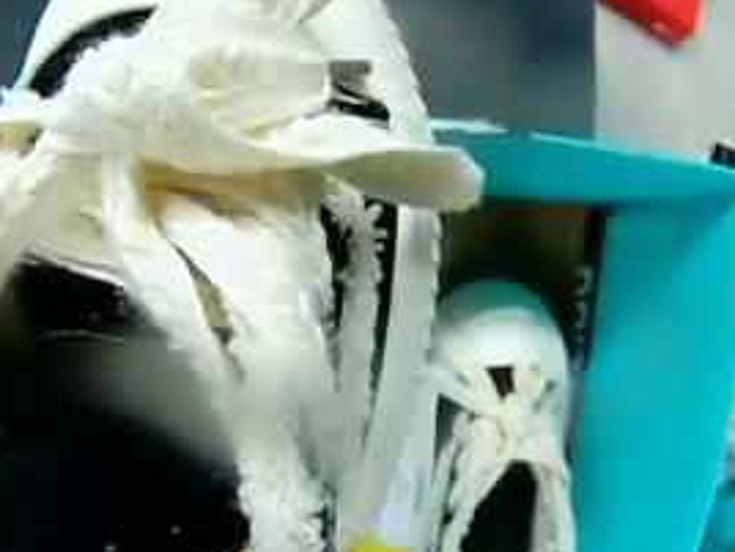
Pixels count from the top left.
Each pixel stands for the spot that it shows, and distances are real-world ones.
Measured point to point, pixel column 500, row 454 and pixel column 434, row 111 are 21.8 cm apart.
The distance between the lens and pixel column 588, row 328 is 35.6 cm.
A straight line from pixel column 695, row 127 to pixel column 637, row 435 would be 115.6 cm long.
In this photo, of pixel column 500, row 454 and pixel column 434, row 111, the more distant one is pixel column 434, row 111.
The straight-line distance between pixel column 588, row 328 and pixel column 640, row 451 is 9.1 cm.
In camera coordinates, pixel column 695, row 127 has a depth of 117.1 cm.
